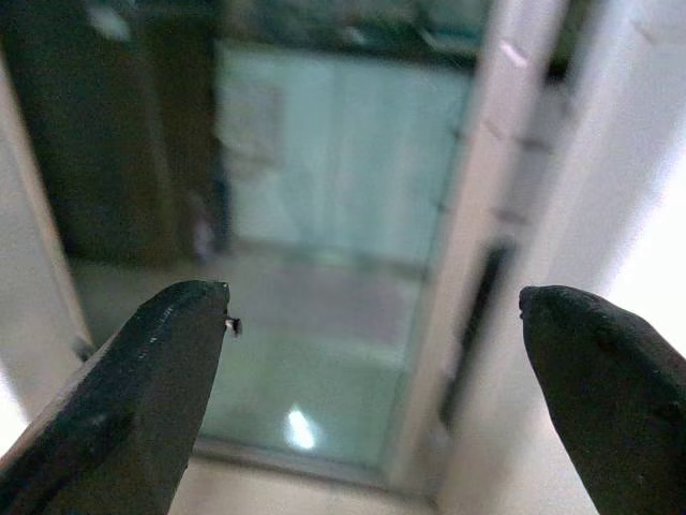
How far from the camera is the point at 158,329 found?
7.0 centimetres

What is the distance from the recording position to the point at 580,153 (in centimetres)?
38.7

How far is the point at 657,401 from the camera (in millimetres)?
62

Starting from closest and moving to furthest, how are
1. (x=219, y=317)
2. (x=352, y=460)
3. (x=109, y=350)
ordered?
(x=109, y=350), (x=219, y=317), (x=352, y=460)

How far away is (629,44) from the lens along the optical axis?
1.090ft

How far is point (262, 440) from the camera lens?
2.863 ft

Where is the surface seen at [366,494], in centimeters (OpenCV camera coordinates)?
(4.3, 46.3, 83.1)

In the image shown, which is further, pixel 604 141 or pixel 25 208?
pixel 25 208

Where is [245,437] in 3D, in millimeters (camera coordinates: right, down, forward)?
(-197, 373, 877)

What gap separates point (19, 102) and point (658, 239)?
72.9 centimetres

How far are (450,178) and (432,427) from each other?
0.45 m

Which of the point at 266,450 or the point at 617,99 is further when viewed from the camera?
the point at 266,450

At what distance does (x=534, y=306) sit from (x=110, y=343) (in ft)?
0.27

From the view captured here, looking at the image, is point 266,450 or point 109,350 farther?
point 266,450

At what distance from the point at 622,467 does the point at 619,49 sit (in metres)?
0.38

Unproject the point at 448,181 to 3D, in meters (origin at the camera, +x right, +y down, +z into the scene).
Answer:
(0.122, -0.082, 0.504)

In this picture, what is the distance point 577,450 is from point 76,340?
85.0cm

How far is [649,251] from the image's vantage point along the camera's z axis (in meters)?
0.32

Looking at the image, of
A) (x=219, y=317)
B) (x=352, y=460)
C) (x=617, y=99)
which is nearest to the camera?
(x=219, y=317)

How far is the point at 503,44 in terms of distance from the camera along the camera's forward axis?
15.89 inches

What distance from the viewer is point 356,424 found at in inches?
32.16

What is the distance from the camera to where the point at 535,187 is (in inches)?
17.81

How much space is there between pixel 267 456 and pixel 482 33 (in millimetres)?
823
